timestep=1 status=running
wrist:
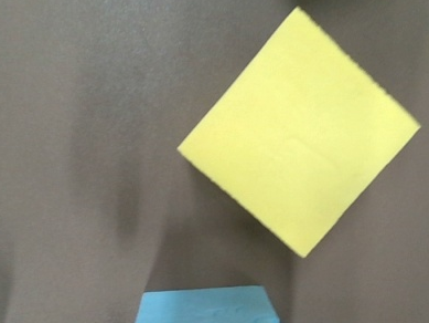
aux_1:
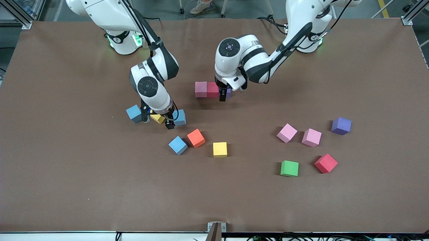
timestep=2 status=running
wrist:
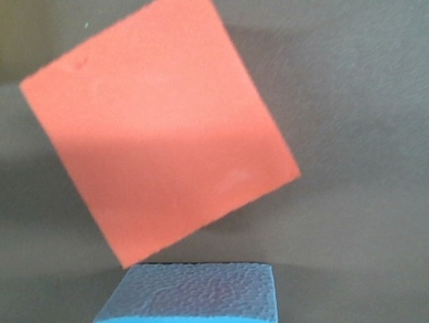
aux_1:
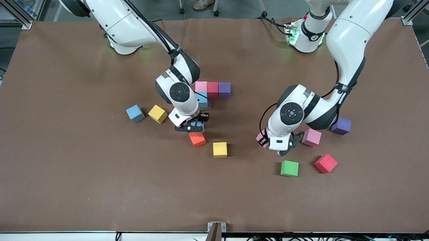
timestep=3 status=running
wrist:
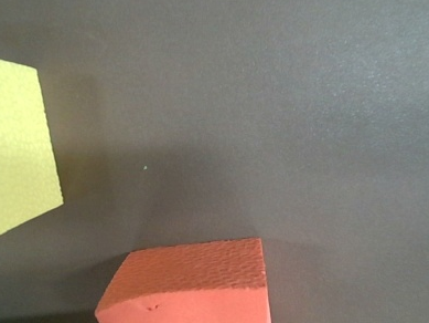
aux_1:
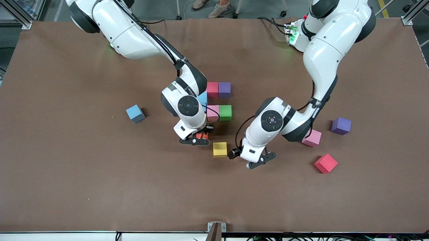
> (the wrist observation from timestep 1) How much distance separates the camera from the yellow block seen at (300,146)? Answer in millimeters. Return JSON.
{"value_mm": 147}
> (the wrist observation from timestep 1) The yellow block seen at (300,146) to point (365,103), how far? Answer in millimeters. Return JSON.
{"value_mm": 27}
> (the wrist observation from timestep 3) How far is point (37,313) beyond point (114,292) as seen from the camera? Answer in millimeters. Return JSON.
{"value_mm": 54}
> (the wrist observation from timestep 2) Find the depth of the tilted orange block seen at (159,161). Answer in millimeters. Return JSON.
{"value_mm": 122}
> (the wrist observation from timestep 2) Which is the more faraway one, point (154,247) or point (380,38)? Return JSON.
{"value": "point (380,38)"}
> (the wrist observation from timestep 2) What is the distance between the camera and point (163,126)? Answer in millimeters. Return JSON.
{"value_mm": 121}
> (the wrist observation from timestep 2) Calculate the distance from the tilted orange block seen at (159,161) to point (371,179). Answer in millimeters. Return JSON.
{"value_mm": 98}
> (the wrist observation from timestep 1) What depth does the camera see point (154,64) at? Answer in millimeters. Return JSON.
{"value_mm": 201}
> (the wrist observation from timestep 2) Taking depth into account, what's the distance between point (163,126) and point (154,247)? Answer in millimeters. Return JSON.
{"value_mm": 35}
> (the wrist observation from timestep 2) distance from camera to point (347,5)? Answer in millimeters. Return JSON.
{"value_mm": 172}
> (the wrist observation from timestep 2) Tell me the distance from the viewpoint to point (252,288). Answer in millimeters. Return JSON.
{"value_mm": 148}
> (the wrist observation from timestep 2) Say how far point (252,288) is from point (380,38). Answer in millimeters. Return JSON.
{"value_mm": 109}
